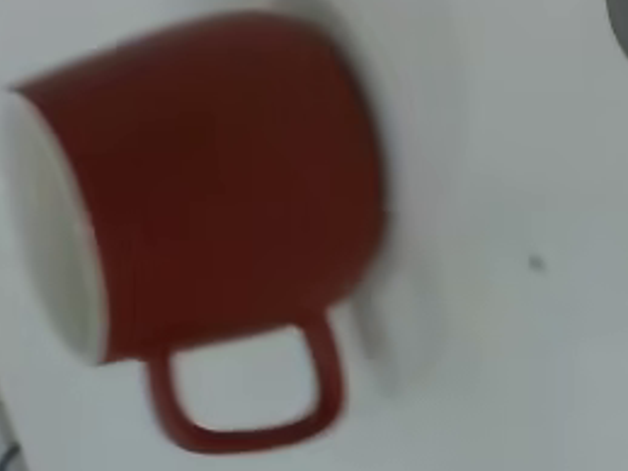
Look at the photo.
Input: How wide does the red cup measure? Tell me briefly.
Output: The estimated width of the red cup is 10.6cm.
